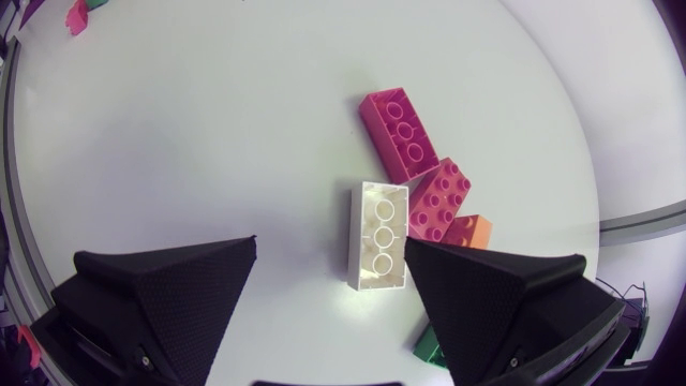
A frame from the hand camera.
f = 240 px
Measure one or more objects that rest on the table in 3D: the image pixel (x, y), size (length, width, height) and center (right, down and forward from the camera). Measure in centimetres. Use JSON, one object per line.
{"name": "pink toy brick", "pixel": [397, 132], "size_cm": [6.4, 3.8, 2.3], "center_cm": [3.7, -4.0, 16.5]}

